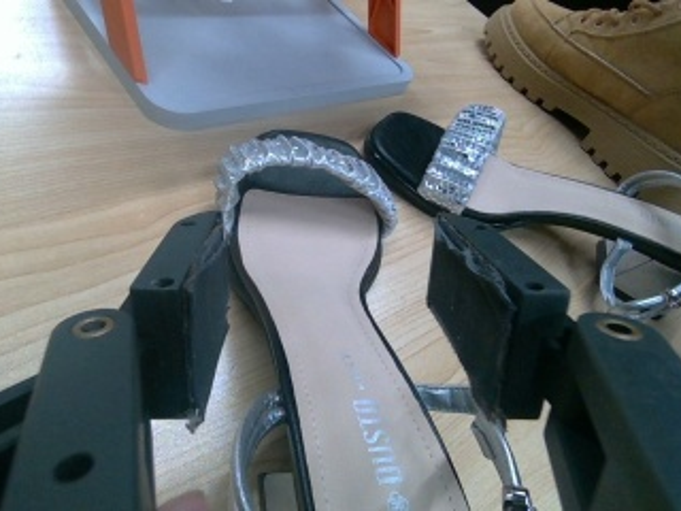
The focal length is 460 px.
Picture this frame reflected across its vertical center line. On which side of the silver ankle strap @ (643, 307), left or right, does the glittering strap @ (471, 139) land? -> right
Scanning this image right to left, as in Arabic, would you reach the glittering strap @ (471, 139) before or after the centre? -> before
If objects in the photo were listed from top to bottom, which of the silver ankle strap @ (643, 307) or the glittering strap @ (471, 139) would come later? -> the silver ankle strap
Suppose a robot must pull the silver ankle strap @ (643, 307), not push it, so it lines up with the image centre. Which side of the silver ankle strap @ (643, 307) should the gripper hold, right or left? -> left
Which of the tan boot or the silver ankle strap @ (643, 307) leaves more empty space between itself and the top of the image? -> the silver ankle strap
